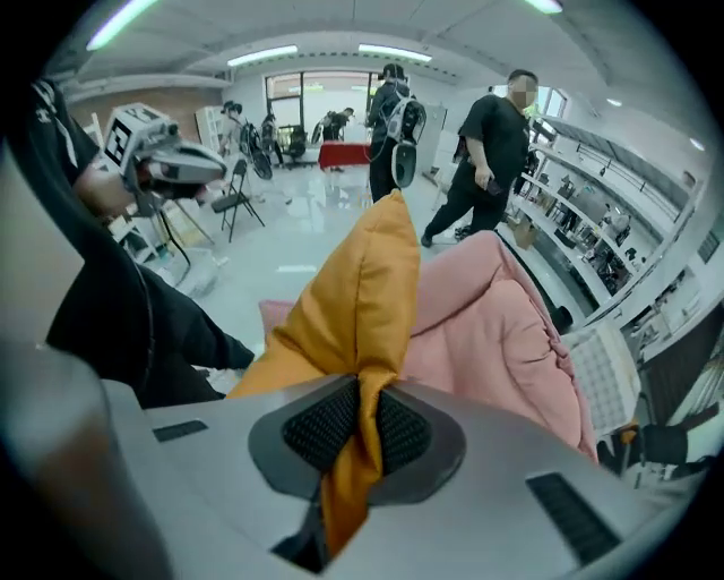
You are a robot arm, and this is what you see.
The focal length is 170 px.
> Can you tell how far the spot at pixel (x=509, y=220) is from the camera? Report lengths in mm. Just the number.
2080
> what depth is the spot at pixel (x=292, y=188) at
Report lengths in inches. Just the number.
101.1
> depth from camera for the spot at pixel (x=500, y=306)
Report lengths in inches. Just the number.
11.6
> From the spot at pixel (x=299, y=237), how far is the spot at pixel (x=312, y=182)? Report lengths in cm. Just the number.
181.0
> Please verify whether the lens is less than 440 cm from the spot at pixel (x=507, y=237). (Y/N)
Y.
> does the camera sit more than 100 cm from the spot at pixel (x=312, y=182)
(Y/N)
Y.
